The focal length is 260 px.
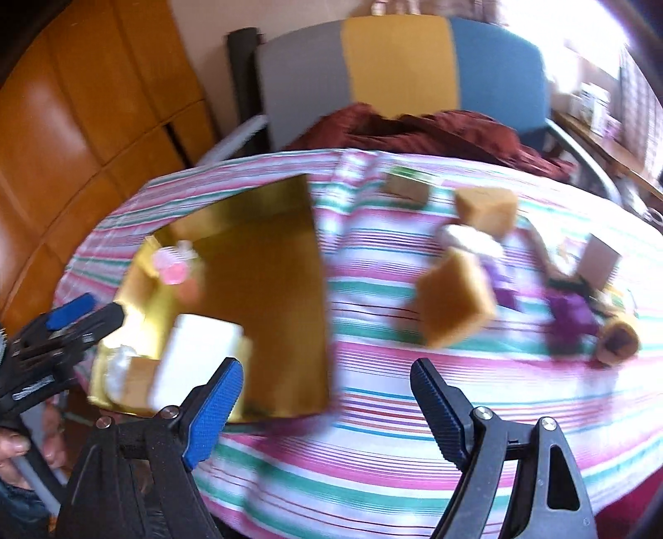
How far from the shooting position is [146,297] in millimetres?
312

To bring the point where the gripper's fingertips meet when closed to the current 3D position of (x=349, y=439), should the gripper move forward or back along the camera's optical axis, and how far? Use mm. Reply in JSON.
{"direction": "forward", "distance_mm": 37}

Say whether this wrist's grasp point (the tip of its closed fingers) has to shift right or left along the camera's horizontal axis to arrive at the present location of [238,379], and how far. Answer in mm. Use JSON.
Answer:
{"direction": "left", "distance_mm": 42}

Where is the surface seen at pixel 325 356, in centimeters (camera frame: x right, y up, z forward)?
(0.0, -5.8, 21.4)

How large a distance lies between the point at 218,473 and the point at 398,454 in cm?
15.2

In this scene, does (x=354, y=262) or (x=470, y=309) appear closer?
(x=470, y=309)

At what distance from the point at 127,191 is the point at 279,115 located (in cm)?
72.8

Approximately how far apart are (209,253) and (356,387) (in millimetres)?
273

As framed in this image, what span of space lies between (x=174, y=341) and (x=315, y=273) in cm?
16.1

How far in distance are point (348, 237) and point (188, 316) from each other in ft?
0.645

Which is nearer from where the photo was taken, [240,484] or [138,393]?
[240,484]

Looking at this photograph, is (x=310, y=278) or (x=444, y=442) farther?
(x=310, y=278)

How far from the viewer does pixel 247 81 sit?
81.9 centimetres

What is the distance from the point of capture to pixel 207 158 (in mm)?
686

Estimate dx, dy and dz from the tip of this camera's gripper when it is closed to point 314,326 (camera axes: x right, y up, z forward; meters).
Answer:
(-0.011, 0.002, 0.104)

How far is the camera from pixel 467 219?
0.778 feet

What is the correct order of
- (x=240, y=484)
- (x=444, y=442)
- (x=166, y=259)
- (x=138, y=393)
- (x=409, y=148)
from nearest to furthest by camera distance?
(x=444, y=442), (x=240, y=484), (x=138, y=393), (x=166, y=259), (x=409, y=148)

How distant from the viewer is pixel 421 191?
29.5 cm

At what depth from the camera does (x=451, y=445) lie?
0.065 m

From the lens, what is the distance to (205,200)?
1.470ft

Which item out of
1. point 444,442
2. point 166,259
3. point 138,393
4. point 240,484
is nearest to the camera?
point 444,442

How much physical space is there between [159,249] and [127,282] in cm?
9.4

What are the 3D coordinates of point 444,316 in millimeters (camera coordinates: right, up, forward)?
(89, -20, 177)

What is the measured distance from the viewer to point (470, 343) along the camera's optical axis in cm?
19.2

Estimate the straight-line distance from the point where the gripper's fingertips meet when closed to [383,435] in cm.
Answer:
9.0

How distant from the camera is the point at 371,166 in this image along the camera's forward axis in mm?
389

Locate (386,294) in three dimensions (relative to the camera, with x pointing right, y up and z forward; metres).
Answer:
(0.058, -0.006, 0.236)
